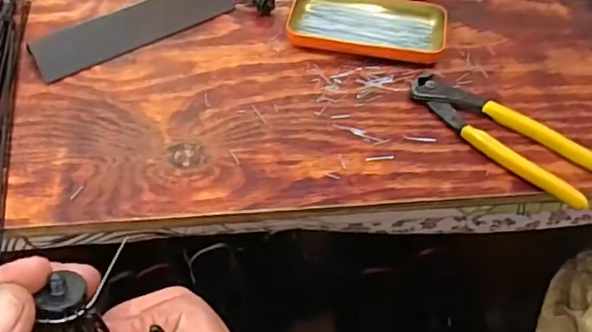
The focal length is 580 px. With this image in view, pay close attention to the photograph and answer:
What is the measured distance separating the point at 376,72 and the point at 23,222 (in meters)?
0.322

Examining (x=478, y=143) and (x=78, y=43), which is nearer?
(x=478, y=143)

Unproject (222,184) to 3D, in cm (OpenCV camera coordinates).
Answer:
(-5.6, 1.5, 44.6)

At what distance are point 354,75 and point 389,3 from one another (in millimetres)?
108

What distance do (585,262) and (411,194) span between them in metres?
0.350

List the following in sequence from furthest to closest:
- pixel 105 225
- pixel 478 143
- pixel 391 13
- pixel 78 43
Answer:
pixel 391 13 → pixel 78 43 → pixel 478 143 → pixel 105 225

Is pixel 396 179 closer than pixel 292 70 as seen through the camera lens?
Yes

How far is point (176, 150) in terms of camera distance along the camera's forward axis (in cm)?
46.4

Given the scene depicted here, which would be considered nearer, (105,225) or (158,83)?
(105,225)

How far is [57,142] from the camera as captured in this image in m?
0.465

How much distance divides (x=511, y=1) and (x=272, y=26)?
0.259 m

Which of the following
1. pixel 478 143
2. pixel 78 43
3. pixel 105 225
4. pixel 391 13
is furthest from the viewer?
pixel 391 13

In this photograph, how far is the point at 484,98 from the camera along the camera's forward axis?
52.2 cm

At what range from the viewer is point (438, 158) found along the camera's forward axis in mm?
470

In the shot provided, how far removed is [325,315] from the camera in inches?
45.18

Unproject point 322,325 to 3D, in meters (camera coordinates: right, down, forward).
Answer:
(0.052, 0.313, 1.144)

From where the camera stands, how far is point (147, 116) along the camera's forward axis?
488mm

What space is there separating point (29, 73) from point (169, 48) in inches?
4.98

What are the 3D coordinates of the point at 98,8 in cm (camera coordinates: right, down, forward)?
(-20.1, -16.0, 58.5)

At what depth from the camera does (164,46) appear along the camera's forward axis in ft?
1.790

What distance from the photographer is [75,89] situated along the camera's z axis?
0.506 m

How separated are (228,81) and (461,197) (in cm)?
22.4

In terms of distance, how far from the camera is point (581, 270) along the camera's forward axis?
0.684m
